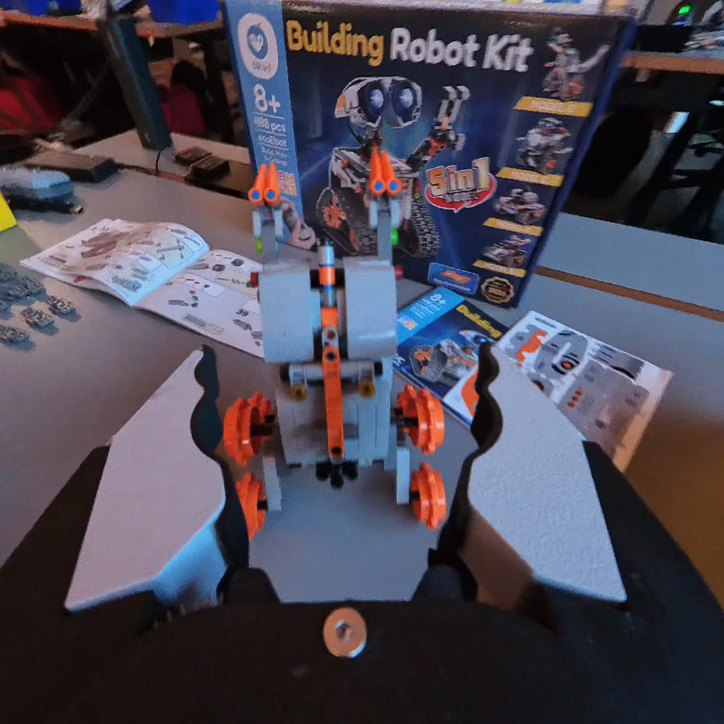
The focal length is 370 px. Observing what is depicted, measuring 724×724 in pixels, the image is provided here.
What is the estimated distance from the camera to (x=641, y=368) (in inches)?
13.49

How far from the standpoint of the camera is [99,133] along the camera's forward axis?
9.155ft

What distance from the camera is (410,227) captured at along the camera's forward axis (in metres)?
0.38

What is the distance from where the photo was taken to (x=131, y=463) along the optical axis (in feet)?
0.26

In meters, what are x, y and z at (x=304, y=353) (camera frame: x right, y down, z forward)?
(-0.028, -0.004, 0.175)

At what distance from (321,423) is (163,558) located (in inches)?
5.05

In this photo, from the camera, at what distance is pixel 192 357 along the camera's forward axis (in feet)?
0.39

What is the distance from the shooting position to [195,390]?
4.02 inches

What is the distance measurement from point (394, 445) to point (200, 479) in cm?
15.9

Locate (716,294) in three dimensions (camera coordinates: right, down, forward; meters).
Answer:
(0.389, -0.074, 0.424)

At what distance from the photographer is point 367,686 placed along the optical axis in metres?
0.04

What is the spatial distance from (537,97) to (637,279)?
0.27 meters

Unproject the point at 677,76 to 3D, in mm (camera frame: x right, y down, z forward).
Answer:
(948, -861, 1180)

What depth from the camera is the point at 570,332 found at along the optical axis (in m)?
0.37

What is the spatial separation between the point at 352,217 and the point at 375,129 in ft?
0.29

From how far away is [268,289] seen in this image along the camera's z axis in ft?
0.56
